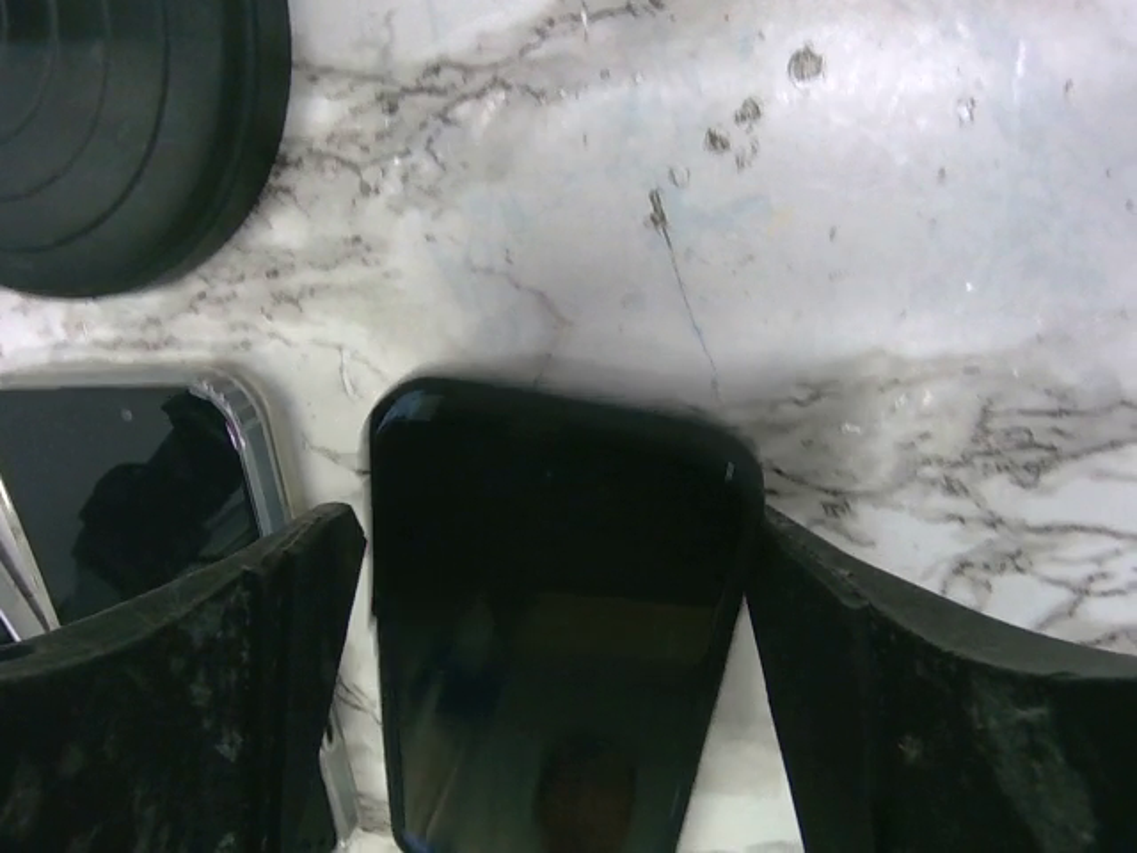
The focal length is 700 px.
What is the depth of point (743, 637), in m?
0.164
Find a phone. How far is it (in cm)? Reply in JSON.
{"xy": [562, 541], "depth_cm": 14.5}
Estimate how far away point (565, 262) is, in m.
0.141
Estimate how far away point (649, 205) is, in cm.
13.5
